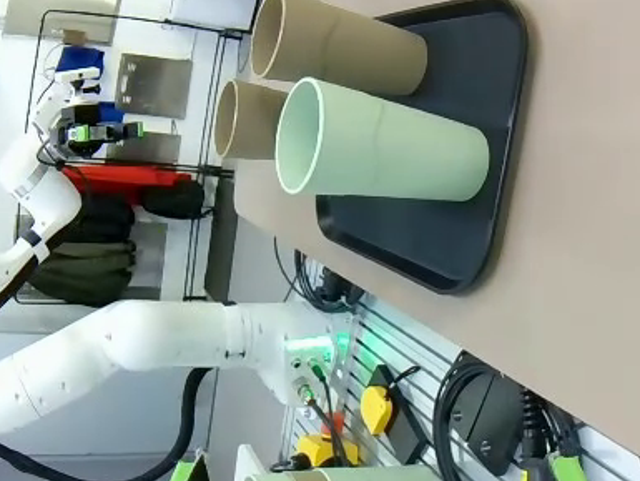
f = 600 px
Question: Estimate the physical length of the mint cup from the picture. Give it in inches. Format: JSON
Answer: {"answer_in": 6.8}

Question: In the real world, how wide is the mint cup, in inches? Format: JSON
Answer: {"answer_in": 2.9}

Question: From this vantage point, how far off is the tray, in inches? Format: JSON
Answer: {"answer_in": 18.4}

